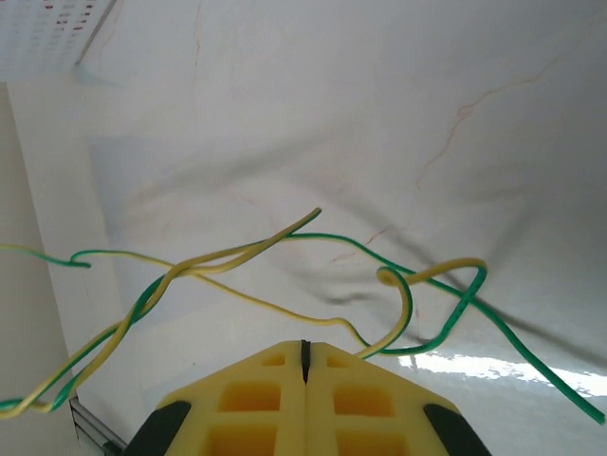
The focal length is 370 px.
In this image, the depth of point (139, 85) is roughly 0.276 metres.
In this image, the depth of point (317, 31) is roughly 0.155 metres.
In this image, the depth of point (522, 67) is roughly 0.107 metres.
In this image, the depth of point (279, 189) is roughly 0.189 metres.
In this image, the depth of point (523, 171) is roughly 0.112 metres.
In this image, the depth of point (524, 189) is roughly 0.112 metres.
